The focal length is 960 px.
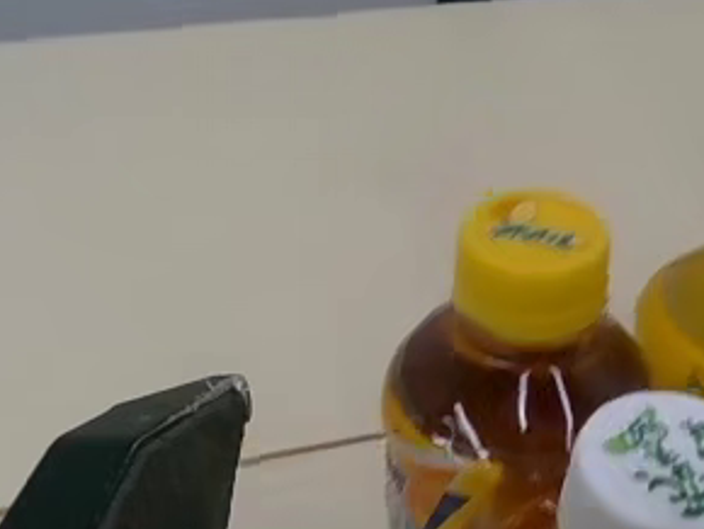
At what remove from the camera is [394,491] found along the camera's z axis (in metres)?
0.211

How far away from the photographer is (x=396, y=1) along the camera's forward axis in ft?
2.557

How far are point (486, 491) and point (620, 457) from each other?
0.198 feet

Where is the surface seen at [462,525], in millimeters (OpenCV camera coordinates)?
(23, 54, 194)

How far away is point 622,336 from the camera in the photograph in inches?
7.89

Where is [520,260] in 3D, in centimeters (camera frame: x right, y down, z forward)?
(3.1, -0.1, 17.2)

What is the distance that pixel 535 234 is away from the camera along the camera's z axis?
178mm

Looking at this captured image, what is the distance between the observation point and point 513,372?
0.606 ft

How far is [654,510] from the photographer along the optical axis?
0.122 metres

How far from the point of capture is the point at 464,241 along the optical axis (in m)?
0.177

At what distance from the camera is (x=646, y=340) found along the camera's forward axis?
21.7 cm

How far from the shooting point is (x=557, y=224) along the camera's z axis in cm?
18.0

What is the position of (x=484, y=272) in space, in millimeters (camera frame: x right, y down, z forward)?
(24, 2, 174)
